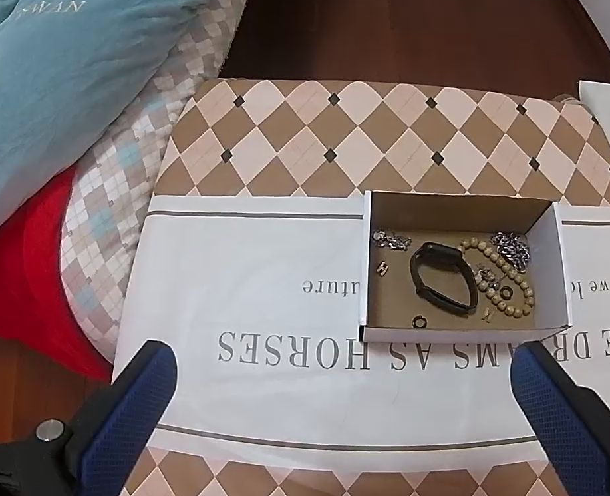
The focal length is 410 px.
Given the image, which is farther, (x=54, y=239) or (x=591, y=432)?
(x=54, y=239)

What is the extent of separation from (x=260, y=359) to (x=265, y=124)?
0.889ft

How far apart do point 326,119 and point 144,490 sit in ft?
1.49

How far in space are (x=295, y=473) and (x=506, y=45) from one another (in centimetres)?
132.1

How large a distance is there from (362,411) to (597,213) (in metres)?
0.34

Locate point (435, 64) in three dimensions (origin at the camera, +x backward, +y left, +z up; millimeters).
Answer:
(-1076, -379, 540)

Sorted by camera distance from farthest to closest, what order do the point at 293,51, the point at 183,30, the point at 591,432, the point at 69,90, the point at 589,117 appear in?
the point at 293,51
the point at 183,30
the point at 589,117
the point at 69,90
the point at 591,432

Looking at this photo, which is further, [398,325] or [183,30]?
[183,30]

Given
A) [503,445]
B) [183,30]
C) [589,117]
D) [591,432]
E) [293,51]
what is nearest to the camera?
[591,432]

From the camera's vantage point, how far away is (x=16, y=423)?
2.590 ft

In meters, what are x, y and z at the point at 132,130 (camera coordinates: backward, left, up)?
(-0.464, 0.219, 0.142)

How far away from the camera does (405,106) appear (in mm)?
463

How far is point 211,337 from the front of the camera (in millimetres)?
383

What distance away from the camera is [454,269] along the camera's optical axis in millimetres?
381

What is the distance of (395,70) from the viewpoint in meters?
1.08

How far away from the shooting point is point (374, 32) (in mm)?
1151

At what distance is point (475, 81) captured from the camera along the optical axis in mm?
1043

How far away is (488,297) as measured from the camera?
36.5 centimetres

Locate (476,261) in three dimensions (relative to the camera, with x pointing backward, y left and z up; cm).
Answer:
(-38.1, -17.0, -1.5)

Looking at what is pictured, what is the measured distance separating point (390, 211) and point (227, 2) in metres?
0.51

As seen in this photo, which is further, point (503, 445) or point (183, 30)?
point (183, 30)

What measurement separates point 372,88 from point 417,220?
7.83 inches

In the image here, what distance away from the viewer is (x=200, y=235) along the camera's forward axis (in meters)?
0.43
